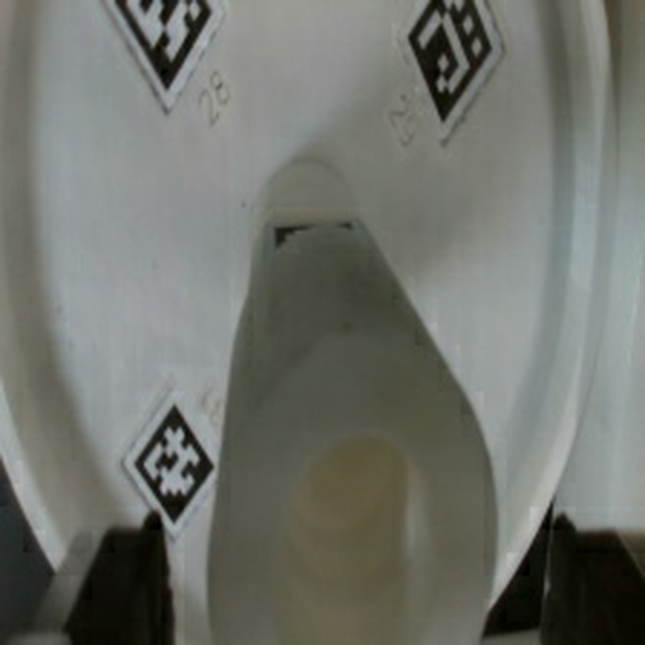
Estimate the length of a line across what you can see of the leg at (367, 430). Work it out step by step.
Actual size ≈ 3.7 cm
Edge pixels: (226, 430), (479, 430)
Size in the image = 479 - 226 = 253 px
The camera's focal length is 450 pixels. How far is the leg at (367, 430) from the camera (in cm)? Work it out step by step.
Distance = focal length × actual size / size in the image = 450 × 3.7 / 253 = 6.6 cm
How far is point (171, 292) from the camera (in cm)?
15.6
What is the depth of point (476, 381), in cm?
17.4
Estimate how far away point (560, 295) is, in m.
0.167
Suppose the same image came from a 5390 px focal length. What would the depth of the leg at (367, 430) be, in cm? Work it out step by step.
Distance = focal length × actual size / size in the image = 5390 × 3.7 / 253 = 78.8 cm
